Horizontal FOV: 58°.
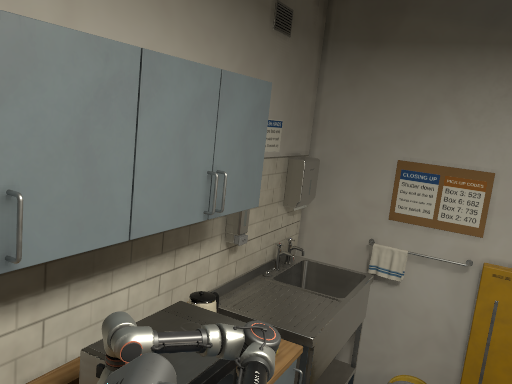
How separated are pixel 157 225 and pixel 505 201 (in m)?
2.329

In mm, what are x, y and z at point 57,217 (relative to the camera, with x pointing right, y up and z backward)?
(-487, -63, -1127)

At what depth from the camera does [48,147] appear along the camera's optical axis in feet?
3.514

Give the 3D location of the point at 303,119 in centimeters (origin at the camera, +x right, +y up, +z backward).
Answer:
(33.5, 51.1, -323.5)

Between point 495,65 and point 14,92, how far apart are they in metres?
2.767

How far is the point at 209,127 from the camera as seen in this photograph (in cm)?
164.5

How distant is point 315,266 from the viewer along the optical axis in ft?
11.126

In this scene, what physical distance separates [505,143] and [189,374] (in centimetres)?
245.1

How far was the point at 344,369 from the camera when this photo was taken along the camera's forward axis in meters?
3.283

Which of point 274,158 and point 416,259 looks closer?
point 274,158

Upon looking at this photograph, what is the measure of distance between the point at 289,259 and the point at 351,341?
80.6 cm

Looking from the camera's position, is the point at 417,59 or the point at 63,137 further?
the point at 417,59

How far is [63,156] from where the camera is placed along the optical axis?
1.112m

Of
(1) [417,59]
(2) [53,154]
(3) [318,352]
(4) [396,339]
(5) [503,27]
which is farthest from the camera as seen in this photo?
(4) [396,339]

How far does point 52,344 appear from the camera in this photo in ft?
5.212

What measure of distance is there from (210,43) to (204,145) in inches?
27.49

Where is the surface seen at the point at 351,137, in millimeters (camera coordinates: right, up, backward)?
(682, 389, -3279)

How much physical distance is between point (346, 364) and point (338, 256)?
0.785 metres

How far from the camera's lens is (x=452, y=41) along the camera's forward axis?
2.918 meters

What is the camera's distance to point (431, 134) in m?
3.027

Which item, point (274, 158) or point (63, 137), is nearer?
point (63, 137)

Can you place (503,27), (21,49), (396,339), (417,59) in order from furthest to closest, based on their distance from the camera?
(396,339)
(417,59)
(503,27)
(21,49)

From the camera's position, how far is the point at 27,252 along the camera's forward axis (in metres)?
1.069
